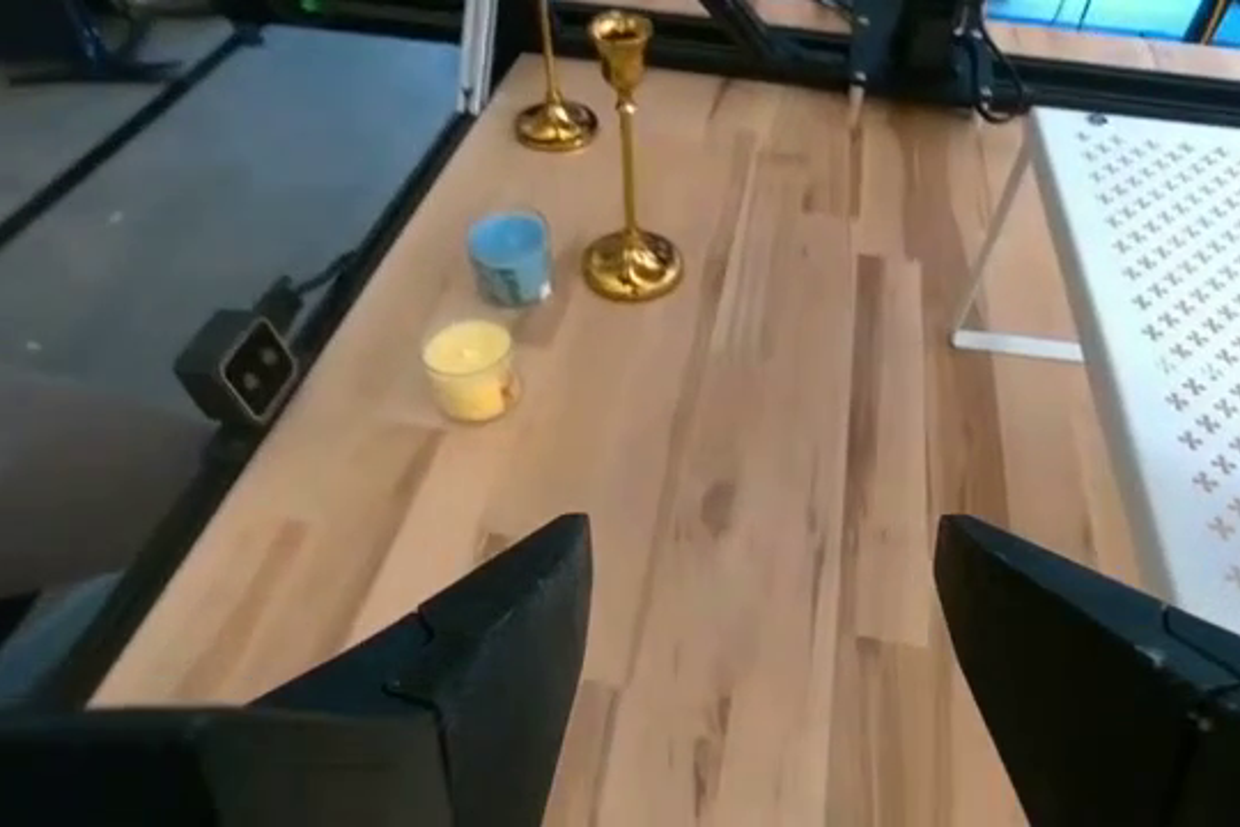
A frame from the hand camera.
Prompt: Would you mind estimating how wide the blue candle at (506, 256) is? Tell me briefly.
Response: The blue candle at (506, 256) measures 4.8 centimetres across.

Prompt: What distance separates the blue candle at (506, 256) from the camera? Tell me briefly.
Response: The blue candle at (506, 256) lies at roughly 45.5 centimetres from the camera.

